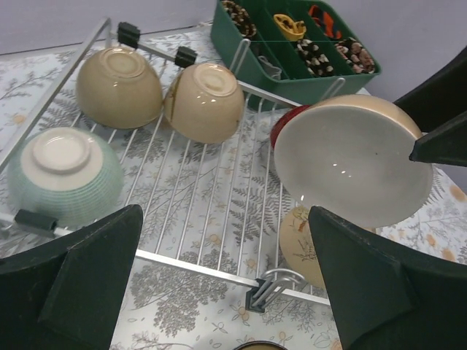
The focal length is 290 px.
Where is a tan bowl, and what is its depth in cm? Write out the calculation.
Location: (119, 89)
Opposite edges: (76, 88), (160, 88)
Span in the image = 160 - 76 = 84 px
Physical span: about 10.0 cm
Depth = focal length * physical span / span in the image = 290 * 10.0 / 84 = 34.5 cm
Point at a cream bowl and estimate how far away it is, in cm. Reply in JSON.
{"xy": [341, 153], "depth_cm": 22.7}
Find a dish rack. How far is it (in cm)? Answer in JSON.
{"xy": [246, 184], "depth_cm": 44.1}
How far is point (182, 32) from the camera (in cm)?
57.9
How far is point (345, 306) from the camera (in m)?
0.105
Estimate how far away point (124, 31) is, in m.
0.398
